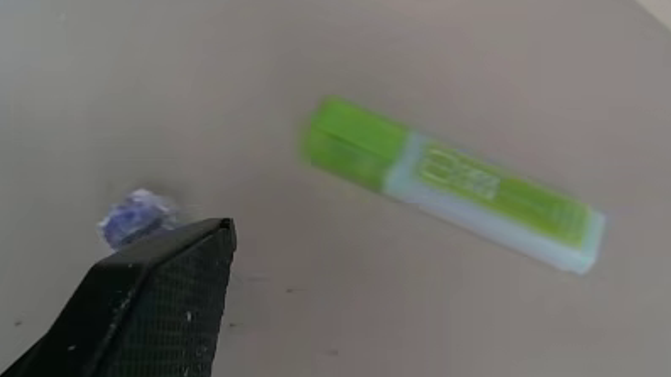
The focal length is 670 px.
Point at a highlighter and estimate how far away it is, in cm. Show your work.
Pixel: (453, 185)
Endpoints: (310, 124), (599, 250)
Size in pixels = sqrt((599 - 310)**2 + (250 - 124)**2) = 315 px
True size ~ 10.5 cm
Distance = focal length * true size / size in pixels = 670 * 10.5 / 315 = 22.3 cm
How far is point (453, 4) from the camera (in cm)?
27.5
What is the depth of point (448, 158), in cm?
22.6
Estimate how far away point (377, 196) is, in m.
0.227
